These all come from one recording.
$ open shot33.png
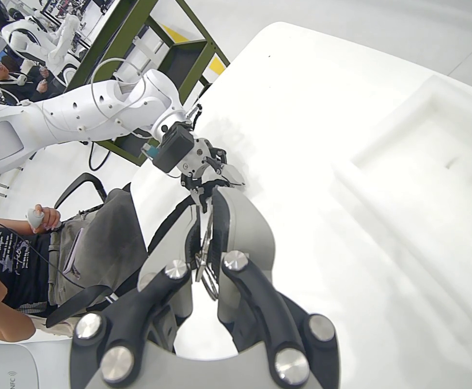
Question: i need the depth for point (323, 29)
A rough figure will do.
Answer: 52 inches

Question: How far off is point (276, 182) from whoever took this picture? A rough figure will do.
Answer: 17 inches

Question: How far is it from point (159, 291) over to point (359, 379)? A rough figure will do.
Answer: 12 inches

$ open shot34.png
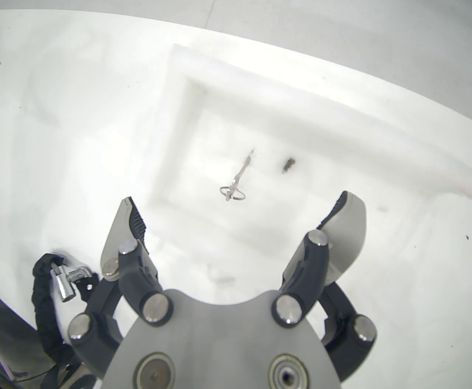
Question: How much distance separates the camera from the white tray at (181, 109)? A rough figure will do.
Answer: 6 inches

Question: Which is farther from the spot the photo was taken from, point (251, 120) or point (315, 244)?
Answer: point (251, 120)

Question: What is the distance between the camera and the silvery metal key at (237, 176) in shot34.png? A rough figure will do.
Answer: 7 inches

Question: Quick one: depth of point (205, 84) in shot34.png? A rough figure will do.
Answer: 6 inches

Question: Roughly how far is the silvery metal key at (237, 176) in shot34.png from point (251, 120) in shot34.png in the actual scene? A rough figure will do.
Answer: 2 inches

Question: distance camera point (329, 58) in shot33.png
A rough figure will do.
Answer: 18 inches

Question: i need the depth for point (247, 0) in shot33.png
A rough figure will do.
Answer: 74 inches

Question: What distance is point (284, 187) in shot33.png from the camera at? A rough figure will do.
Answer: 16 inches

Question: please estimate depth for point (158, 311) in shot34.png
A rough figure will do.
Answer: 2 inches

